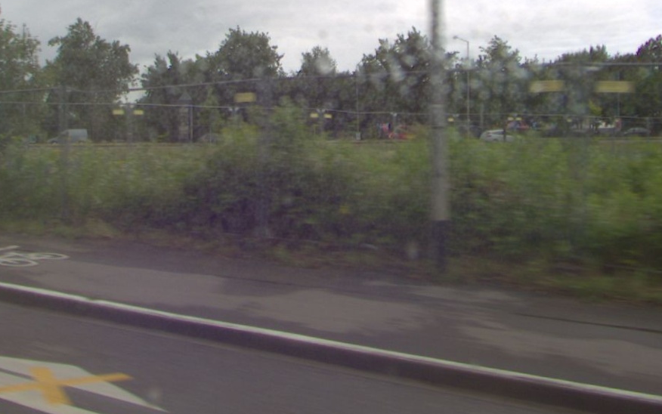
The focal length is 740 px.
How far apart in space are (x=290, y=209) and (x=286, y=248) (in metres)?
0.44

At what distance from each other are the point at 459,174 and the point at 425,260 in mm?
1417

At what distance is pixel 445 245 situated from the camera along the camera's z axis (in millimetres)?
7279

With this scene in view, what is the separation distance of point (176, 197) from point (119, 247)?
944mm

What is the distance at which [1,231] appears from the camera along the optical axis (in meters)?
10.1

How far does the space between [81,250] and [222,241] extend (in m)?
1.73

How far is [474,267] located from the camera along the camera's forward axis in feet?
24.7

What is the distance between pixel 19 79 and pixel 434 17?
18.2 metres

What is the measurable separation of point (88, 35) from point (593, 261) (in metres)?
58.2

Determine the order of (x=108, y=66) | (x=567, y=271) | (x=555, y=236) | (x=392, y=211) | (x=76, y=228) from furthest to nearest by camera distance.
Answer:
(x=108, y=66) > (x=76, y=228) > (x=392, y=211) > (x=555, y=236) > (x=567, y=271)

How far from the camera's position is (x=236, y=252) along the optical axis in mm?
8464

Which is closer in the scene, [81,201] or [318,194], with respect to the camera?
[318,194]

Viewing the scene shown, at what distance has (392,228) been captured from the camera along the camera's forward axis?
318 inches

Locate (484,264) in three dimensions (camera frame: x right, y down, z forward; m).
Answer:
(1.48, 0.53, 7.51)

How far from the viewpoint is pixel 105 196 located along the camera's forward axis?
34.4ft

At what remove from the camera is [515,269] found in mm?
7481

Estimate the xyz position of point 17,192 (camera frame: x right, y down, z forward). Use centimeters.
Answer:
(-482, -20, 1105)

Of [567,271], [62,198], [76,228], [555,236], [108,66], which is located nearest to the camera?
[567,271]

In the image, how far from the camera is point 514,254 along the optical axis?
24.6 feet

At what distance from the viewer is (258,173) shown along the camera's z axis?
8841mm

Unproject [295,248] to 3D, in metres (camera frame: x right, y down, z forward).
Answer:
(-0.43, 0.44, 8.61)

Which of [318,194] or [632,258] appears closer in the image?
[632,258]
